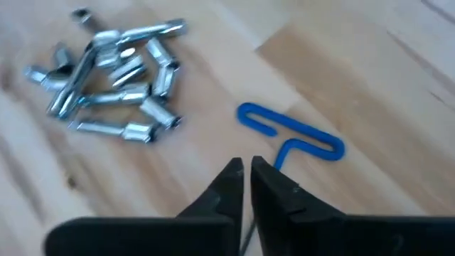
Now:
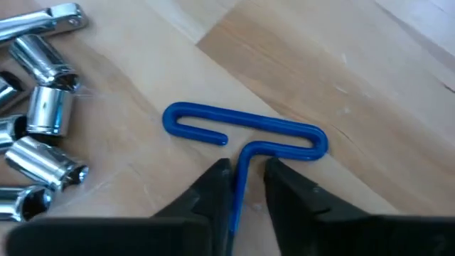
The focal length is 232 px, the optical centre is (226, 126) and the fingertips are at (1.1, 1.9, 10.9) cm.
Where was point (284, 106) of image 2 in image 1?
[312, 95]
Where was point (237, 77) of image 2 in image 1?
[283, 74]
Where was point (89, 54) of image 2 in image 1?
[186, 50]
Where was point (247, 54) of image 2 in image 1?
[290, 60]
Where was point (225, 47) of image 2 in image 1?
[275, 54]
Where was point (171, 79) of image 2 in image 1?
[239, 73]
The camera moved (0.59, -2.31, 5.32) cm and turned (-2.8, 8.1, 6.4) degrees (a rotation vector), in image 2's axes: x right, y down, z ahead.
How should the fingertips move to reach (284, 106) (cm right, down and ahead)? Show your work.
Match in image 1: (312, 95)
Lens distortion: small
Without the rotation = (312, 95) rotated by (2.8, -8.1, -6.4) degrees = (273, 78)
Parallax in y = 78 − 106 = -28 px
Pixels from centre = 78 − 126 = -48 px
Depth = (focal length × move down − pixels from centre × move ahead) ÷ parallax = (232 × (-2.31) − (-48) × 5.32) ÷ (-28) = (-535.92 − (-255.36)) ÷ (-28) = -280.56 ÷ (-28) = 10.0 cm
Right of the camera = (x − centre x) × depth ÷ focal length = (284 − 226) × 10.0 ÷ 232 = 2.5 cm
Down from the camera = (y − centre y) × depth ÷ focal length = (106 − 126) × 10.0 ÷ 232 = -0.9 cm
Offset = (right, down, depth) − fingertips = (2.5, -0.9, 10.0) − (1.1, 1.9, 10.9) = (1.4, -2.8, -0.9) cm
Between the fingers? no
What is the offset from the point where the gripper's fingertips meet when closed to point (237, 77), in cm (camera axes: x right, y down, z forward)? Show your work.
Match in image 1: (283, 74)
Lens distortion: small
Without the rotation = (283, 74) rotated by (2.8, -8.1, -6.4) degrees = (243, 59)
Parallax in y = 59 − 77 = -18 px
Pixels from centre = 59 − 126 = -67 px
Depth = (focal length × move down − pixels from centre × move ahead) ÷ parallax = (232 × (-2.31) − (-67) × 5.32) ÷ (-18) = (-535.92 − (-356.44)) ÷ (-18) = -179.48 ÷ (-18) = 10.0 cm
Right of the camera = (x − centre x) × depth ÷ focal length = (237 − 226) × 10.0 ÷ 232 = 0.5 cm
Down from the camera = (y − centre y) × depth ÷ focal length = (77 − 126) × 10.0 ÷ 232 = -2.1 cm
Offset = (right, down, depth) − fingertips = (0.5, -2.1, 10.0) − (1.1, 1.9, 10.9) = (-0.6, -4.0, -0.9) cm
Between the fingers? no
